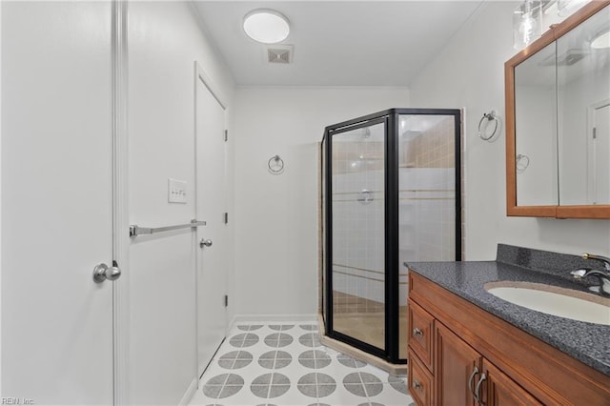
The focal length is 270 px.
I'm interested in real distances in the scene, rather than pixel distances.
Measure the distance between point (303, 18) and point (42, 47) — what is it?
1.52 m

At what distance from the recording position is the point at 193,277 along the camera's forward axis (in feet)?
5.69

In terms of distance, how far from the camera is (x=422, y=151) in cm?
206

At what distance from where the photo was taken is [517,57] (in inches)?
54.3

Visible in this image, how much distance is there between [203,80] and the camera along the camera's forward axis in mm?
1888

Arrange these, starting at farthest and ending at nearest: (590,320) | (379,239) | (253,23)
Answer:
1. (379,239)
2. (253,23)
3. (590,320)

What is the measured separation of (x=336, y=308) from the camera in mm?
2400

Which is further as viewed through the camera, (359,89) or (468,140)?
(359,89)

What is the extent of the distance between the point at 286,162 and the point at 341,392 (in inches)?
78.6

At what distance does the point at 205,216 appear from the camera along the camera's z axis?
1.96m

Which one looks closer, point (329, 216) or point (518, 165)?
point (518, 165)

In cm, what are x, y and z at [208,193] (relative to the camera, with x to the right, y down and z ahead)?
(-72, -7, 203)

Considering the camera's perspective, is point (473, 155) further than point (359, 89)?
No

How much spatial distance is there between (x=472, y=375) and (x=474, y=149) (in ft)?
4.69

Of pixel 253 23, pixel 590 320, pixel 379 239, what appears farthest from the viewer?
pixel 379 239

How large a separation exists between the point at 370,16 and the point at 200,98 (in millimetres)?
1259

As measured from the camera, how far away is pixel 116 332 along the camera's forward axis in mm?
994

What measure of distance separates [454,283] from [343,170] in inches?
58.2

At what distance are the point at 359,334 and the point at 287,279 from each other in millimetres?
910

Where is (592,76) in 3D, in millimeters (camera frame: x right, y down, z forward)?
(1129, -496, 1067)

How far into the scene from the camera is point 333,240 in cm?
242

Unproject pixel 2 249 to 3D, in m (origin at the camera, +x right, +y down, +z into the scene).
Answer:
(-0.69, 0.11, 0.62)

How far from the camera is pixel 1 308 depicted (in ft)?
2.01
